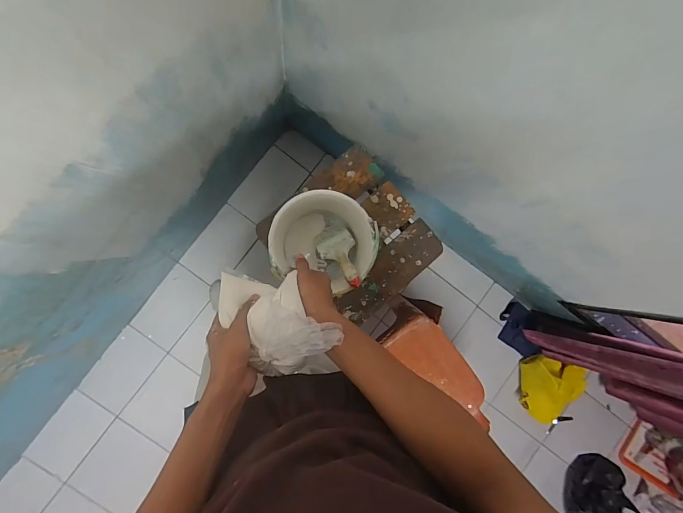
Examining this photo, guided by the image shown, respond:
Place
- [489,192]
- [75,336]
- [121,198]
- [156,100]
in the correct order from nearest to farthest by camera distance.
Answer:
[156,100] → [121,198] → [489,192] → [75,336]

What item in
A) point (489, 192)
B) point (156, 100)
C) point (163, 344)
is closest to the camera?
point (156, 100)

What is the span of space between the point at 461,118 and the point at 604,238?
1.572 feet

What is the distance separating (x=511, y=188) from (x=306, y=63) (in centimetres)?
57.8

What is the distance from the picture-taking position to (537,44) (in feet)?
1.901

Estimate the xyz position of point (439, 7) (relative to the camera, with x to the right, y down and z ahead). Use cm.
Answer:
(16.5, -41.9, 61.1)

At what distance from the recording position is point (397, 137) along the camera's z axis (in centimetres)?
92.6

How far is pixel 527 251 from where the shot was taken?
1.074 m

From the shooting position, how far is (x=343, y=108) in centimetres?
100.1

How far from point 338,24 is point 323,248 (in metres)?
0.435

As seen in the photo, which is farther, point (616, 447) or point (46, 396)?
point (616, 447)

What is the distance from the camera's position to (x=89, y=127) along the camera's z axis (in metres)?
0.548

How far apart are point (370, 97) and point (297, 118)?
56.8 centimetres

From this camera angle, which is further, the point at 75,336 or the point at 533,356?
the point at 533,356

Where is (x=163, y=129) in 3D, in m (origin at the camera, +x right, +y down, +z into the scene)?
(-0.350, -0.250, 0.716)

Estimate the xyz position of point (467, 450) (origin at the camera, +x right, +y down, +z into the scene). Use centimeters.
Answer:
(12.7, 19.5, 36.5)

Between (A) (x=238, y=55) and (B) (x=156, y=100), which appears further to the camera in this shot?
(A) (x=238, y=55)

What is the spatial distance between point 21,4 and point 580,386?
6.214ft

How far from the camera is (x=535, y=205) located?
87.0 cm

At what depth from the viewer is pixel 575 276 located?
3.340 feet

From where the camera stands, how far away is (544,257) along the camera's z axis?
104.2 centimetres

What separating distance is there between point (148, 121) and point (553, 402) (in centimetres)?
162.5

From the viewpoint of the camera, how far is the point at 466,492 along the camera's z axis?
0.349 metres
